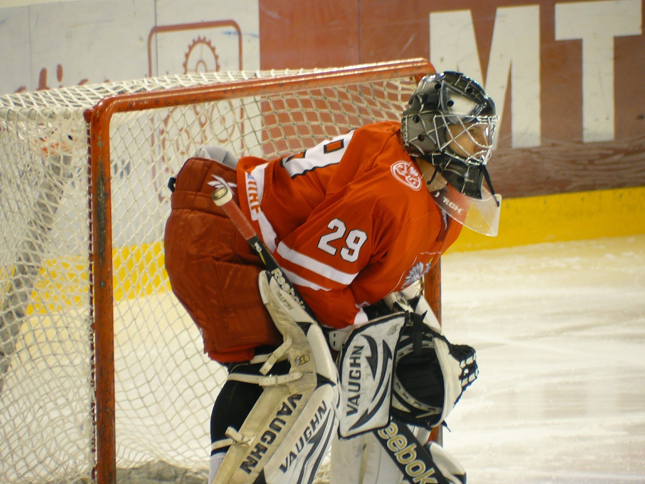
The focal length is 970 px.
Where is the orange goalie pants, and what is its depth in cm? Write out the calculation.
Pixel: (215, 268)
Opposite edges: (185, 162), (242, 359)
Size in the image = √((242 - 185)² + (359 - 162)²) = 205 px
Actual size ≈ 46.9 cm
Distance from the camera = focal length · actual size / size in the image = 970 · 46.9 / 205 = 221.9 cm
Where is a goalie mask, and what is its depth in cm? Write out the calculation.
Pixel: (455, 143)
Opposite edges: (433, 74), (483, 233)
Size in the image = √((483 - 433)² + (233 - 74)²) = 167 px
Actual size ≈ 38.8 cm
Distance from the camera = focal length · actual size / size in the image = 970 · 38.8 / 167 = 225.4 cm
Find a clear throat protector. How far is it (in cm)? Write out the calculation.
Pixel: (471, 208)
Opposite edges: (430, 193), (499, 220)
Size in the image = √((499 - 430)² + (220 - 193)²) = 74 px
Actual size ≈ 17.6 cm
Distance from the camera = focal length · actual size / size in the image = 970 · 17.6 / 74 = 230.7 cm
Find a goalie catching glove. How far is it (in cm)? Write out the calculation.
Pixel: (427, 366)
Opposite edges: (417, 297), (435, 425)
Size in the image = √((435 - 417)² + (425 - 297)²) = 129 px
Actual size ≈ 31.3 cm
Distance from the camera = focal length · actual size / size in the image = 970 · 31.3 / 129 = 235.4 cm
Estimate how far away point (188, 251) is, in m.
2.207
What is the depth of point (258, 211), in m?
2.260
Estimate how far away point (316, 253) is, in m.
2.157
